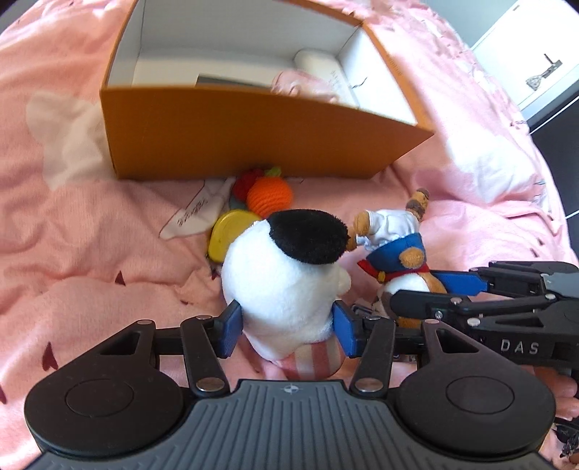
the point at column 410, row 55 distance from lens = 13 inches
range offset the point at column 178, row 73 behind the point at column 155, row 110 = 5 inches
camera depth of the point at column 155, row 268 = 7 inches
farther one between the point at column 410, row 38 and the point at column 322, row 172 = The point at column 410, row 38
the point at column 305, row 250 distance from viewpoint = 5 inches
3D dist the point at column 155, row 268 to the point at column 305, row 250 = 5 inches
